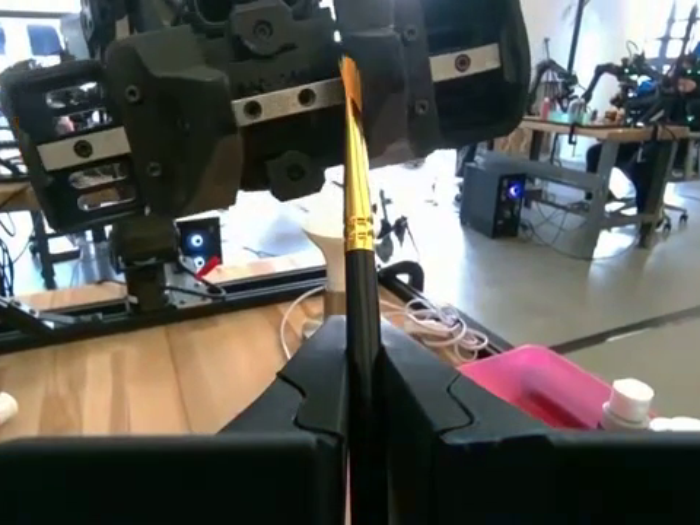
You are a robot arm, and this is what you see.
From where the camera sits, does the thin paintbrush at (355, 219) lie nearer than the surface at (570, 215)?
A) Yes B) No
A
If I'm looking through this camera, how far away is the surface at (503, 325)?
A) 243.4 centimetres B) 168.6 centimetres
A
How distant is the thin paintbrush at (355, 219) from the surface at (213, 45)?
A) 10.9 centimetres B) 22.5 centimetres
A
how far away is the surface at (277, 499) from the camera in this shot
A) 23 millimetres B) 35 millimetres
B
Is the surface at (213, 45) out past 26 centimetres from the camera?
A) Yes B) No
B
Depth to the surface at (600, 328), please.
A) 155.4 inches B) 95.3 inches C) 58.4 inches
B
